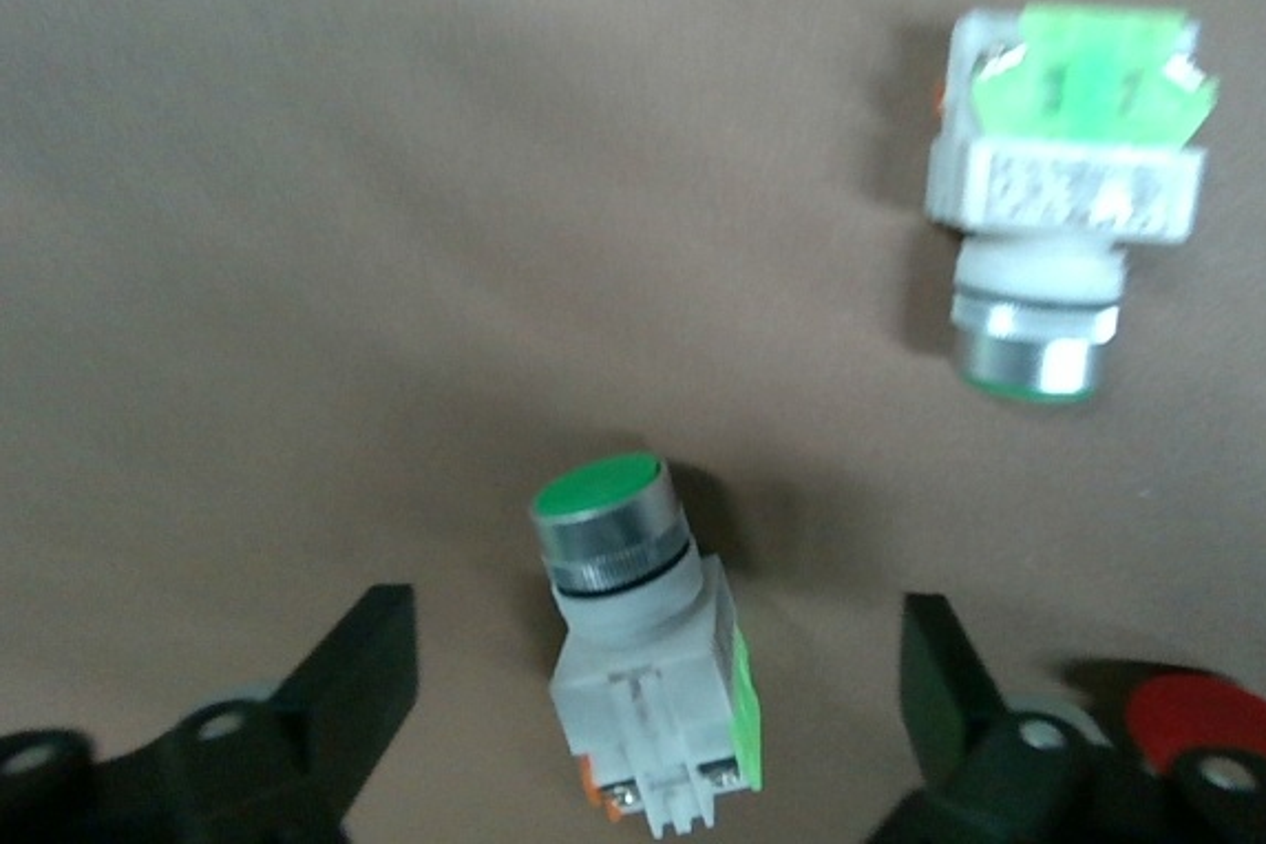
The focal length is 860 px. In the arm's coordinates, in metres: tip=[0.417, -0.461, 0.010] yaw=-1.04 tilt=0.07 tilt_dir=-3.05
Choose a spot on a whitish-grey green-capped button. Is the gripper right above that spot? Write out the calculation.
Whitish-grey green-capped button: pixel (641, 659)
Spot straight below the gripper: (660, 646)
Error right in the picture ≈ -0.001 m
Error up in the picture ≈ 0.006 m
Picture right, in the arm's axes = (cos(yaw), sin(yaw)) = (cos(-1.04), sin(-1.04)) = (0.506, -0.862)
Picture up, in the arm's axes = (-sin(yaw), cos(yaw)) = (0.862, 0.506)
Move = error right × picture right + error up × picture up = -0.001 × (0.506, -0.862) + 0.006 × (0.862, 0.506) = (0.005, 0.004) m
Target = tip + move = (0.417, -0.461) + (0.005, 0.004) = (0.422, -0.457) m
Distance to move = √(0.005² + 0.004²) = 0.006 m
Lined up (within 0.02 m)? 0.006 < 0.02, so yes
